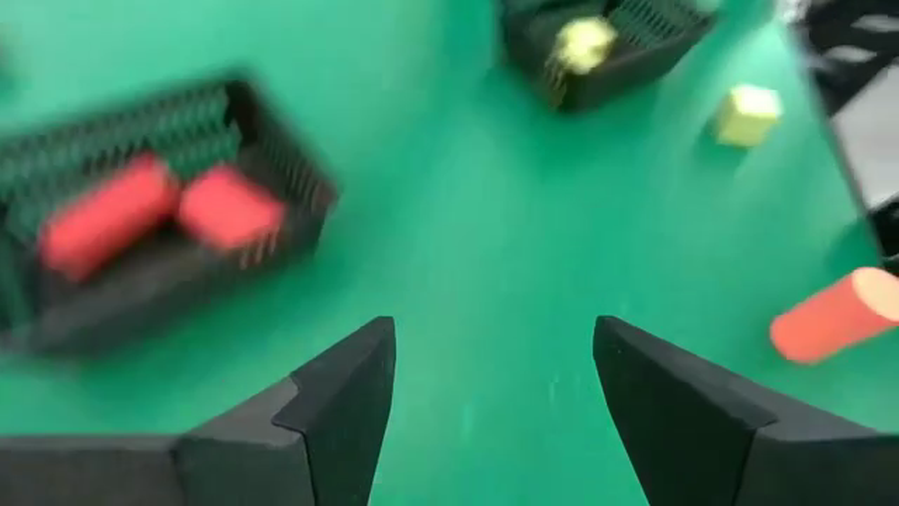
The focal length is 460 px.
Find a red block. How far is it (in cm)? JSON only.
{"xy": [99, 225], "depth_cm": 23.1}
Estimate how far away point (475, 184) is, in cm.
30.5
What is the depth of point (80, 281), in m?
0.23
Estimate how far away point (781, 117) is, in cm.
39.1
